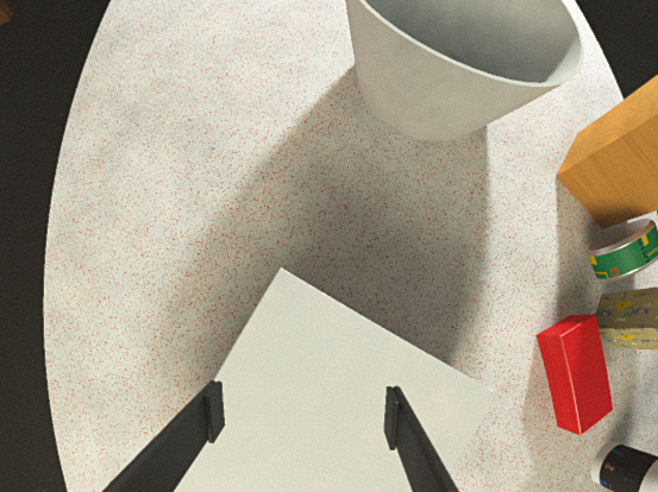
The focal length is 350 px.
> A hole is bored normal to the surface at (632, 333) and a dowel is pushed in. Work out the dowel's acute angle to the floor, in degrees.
approx. 0 degrees
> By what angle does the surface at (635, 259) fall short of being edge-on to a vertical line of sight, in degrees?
approx. 47 degrees
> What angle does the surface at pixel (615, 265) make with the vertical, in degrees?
approx. 17 degrees
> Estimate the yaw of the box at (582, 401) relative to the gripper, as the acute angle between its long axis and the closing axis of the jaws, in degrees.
approx. 70 degrees
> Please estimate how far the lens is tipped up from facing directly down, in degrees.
approx. 12 degrees
